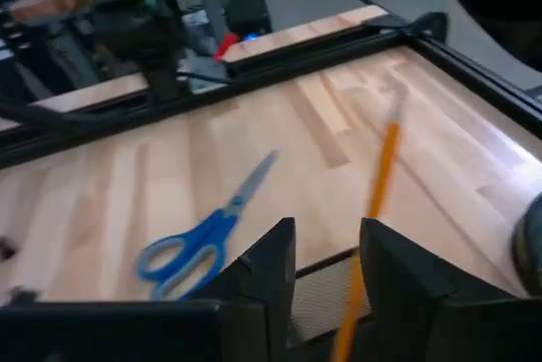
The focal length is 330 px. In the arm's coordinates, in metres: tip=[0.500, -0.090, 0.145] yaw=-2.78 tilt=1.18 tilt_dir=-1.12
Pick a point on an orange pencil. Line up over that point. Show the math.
Orange pencil: pixel (382, 175)
Where the gripper would land: below the picture
Offset right in the picture ≈ 0.041 m
Offset up in the picture ≈ 0.173 m
Picture right, in the arm's axes = (cos(yaw), sin(yaw)) = (cos(-2.78), sin(-2.78)) = (-0.935, -0.354)
Picture up, in the arm's axes = (-sin(yaw), cos(yaw)) = (0.354, -0.935)
Move = offset right × picture right + offset up × picture up = 0.041 × (-0.935, -0.354) + 0.173 × (0.354, -0.935) = (0.023, -0.176) m
New position = tip + move = (0.500, -0.090) + (0.023, -0.176) = (0.523, -0.266) m
Length of the move = √(0.023² + (-0.176)²) = 0.177 m
Lined up to begin with (within 0.02 m)? 0.177 ≥ 0.02, so no
